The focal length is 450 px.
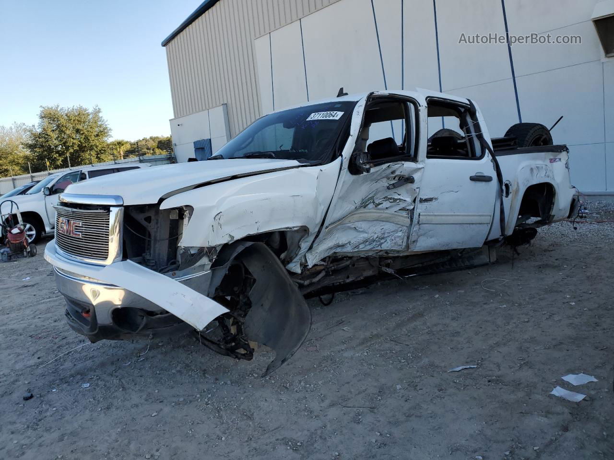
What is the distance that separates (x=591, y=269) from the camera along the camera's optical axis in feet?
16.8

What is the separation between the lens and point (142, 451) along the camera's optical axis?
8.41 ft

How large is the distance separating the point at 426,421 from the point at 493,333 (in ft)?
4.68

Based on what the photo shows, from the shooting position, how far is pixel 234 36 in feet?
57.3

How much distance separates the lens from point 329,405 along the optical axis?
114 inches

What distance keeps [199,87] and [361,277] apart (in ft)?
60.5

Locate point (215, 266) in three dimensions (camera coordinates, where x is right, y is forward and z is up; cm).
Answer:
(-58, 287, -23)

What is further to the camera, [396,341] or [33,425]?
[396,341]

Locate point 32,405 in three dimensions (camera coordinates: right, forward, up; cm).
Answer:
(-191, 314, -122)

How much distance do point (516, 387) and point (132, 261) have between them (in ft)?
8.38

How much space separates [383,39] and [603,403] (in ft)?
34.8

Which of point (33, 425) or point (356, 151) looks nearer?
point (33, 425)

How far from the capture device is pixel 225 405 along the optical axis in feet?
9.84

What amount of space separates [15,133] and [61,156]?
39.8ft

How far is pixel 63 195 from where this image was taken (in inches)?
130

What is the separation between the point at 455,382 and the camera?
3029 mm

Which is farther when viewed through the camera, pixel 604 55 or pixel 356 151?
pixel 604 55

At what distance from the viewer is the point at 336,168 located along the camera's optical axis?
3418mm

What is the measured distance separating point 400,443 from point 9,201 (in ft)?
36.3

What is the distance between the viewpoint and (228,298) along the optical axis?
3242 mm

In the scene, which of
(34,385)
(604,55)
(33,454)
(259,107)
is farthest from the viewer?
(259,107)

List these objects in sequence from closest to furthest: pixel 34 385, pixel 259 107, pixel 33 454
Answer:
pixel 33 454, pixel 34 385, pixel 259 107

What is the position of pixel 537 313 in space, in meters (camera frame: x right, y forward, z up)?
(2.07, 4.05, -0.75)
